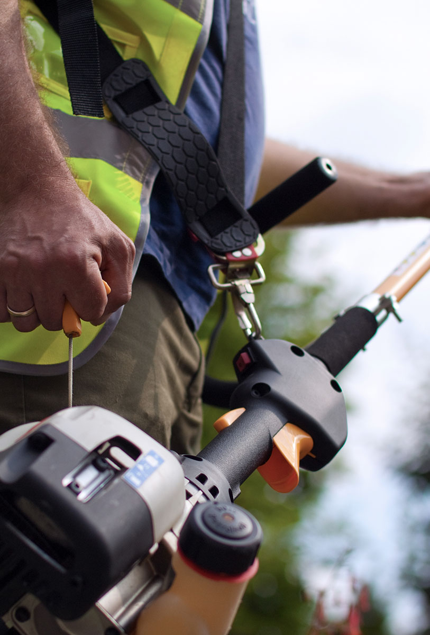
- sensor-to-spot at (157, 220) distance: 89.3 cm
- the blue label sticker located at (143, 469) z-depth: 60.9 cm
- shallower of the spot at (22, 161) and the spot at (119, 534): the spot at (119, 534)
- the spot at (96, 508) distance to camera: 58.0 cm
